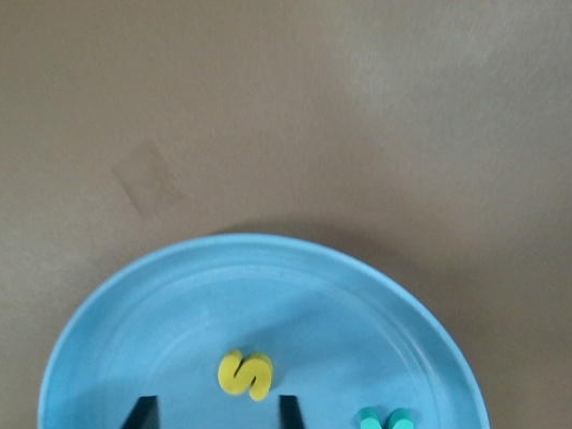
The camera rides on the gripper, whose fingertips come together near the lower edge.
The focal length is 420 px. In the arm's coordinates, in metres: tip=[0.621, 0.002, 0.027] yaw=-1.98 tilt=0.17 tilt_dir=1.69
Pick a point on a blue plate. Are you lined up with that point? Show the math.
Blue plate: at (351, 344)
Spot straight below the gripper: (229, 388)
Error right in the picture ≈ 0.054 m
Error up in the picture ≈ 0.022 m
Picture right, in the arm's axes = (cos(yaw), sin(yaw)) = (cos(-1.98), sin(-1.98)) = (-0.398, -0.917)
Picture up, in the arm's axes = (-sin(yaw), cos(yaw)) = (0.917, -0.398)
Move = error right * picture right + error up * picture up = 0.054 * (-0.398, -0.917) + 0.022 * (0.917, -0.398) = (-0.001, -0.058) m
New position = tip + move = (0.621, 0.002) + (-0.001, -0.058) = (0.620, -0.056) m
Length of the move = sqrt((-0.001)^2 + (-0.058)^2) = 0.058 m
Lined up (within 0.02 m)? 0.058 >= 0.02, so no
